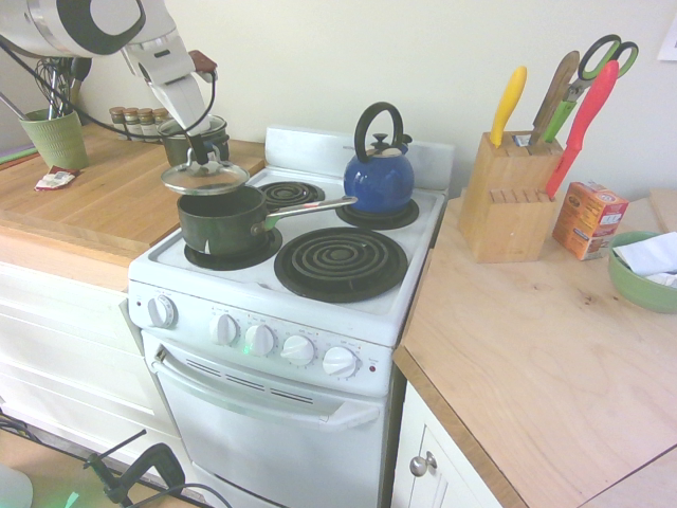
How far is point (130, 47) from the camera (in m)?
0.560
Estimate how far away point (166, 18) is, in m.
0.566
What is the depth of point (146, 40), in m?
0.556
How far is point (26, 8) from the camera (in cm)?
46.3
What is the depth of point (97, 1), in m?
0.462
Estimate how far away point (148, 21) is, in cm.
54.5
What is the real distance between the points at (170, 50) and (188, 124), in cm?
9.9
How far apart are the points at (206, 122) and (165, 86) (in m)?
0.070
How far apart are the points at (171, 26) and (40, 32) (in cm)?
16.5
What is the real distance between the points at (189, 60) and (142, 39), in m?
0.070
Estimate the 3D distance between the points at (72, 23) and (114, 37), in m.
0.044
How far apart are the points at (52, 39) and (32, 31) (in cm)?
2.6
